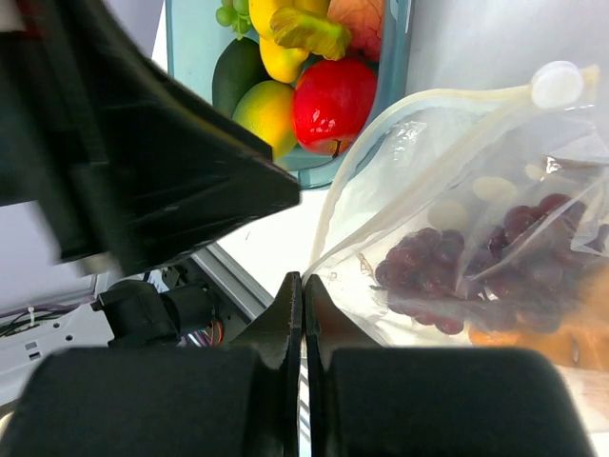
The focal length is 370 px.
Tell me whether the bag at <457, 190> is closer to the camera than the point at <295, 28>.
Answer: no
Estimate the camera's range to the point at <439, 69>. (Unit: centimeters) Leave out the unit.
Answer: 29.9
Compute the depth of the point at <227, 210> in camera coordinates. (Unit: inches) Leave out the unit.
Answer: 6.4
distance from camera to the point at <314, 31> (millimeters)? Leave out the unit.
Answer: 248
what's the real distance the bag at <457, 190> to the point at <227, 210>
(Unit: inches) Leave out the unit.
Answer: 8.3
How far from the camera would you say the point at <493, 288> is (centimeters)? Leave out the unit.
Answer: 29.4
